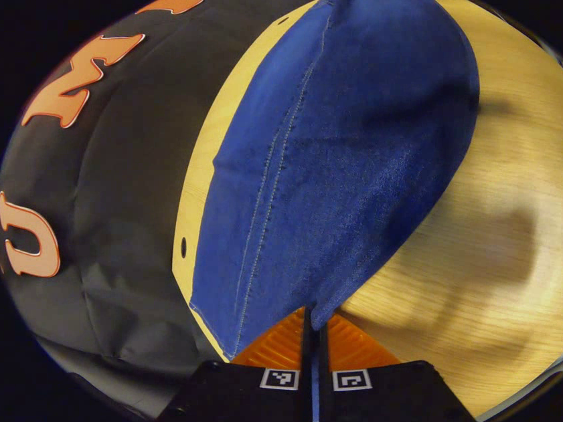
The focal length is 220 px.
Input: Is it more than 10 centimeters from the camera to point column 254, row 221?
Output: yep
Input: Is it more than 30 centimeters from the camera to point column 233, row 70?
Output: yep
Input: Is it more than 35 centimeters from the camera to the jeans @ column 328, row 164?
Output: nope
Input: Is it more than 40 centimeters from the camera to point column 256, row 268?
Output: nope
